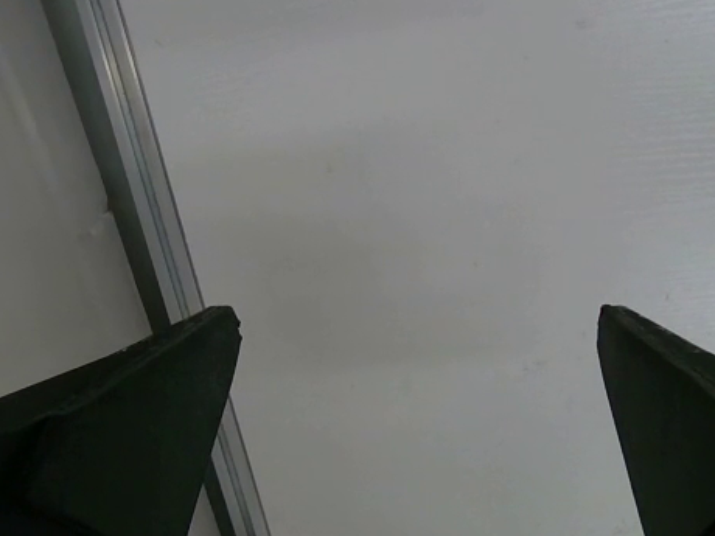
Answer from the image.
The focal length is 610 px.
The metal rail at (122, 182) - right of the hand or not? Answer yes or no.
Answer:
no
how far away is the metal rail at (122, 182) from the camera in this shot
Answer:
16.5 inches
